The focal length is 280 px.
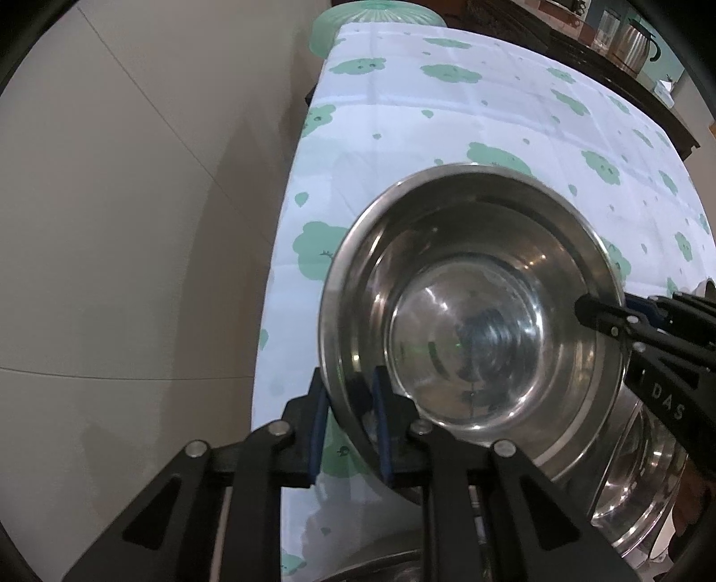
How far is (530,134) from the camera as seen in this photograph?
0.625 feet

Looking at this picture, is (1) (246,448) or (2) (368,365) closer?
(1) (246,448)

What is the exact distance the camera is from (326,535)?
5.61 inches

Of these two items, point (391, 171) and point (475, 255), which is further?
point (391, 171)

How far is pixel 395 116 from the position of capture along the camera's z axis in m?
0.206

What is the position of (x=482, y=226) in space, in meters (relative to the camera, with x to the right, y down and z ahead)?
(0.079, -0.048, 0.146)

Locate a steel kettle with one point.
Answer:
(635,42)

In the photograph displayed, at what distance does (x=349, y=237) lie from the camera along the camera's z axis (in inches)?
4.66

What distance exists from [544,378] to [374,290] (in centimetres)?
13.1

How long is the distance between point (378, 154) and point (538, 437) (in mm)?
235

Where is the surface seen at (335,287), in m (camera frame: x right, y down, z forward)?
(-0.006, -0.008, 0.114)

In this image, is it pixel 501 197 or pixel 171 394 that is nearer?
pixel 501 197

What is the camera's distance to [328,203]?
19.1 centimetres

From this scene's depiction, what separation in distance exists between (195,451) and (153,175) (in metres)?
0.422

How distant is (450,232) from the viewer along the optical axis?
14.8cm

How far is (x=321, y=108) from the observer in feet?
0.713

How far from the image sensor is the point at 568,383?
0.132m

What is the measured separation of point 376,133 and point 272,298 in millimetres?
165
